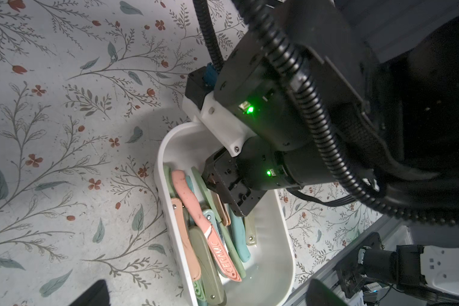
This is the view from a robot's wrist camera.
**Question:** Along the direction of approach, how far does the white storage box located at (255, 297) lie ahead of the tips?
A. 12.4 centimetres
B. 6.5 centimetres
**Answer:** A

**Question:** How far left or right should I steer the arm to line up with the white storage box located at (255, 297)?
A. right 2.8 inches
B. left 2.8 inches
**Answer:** A

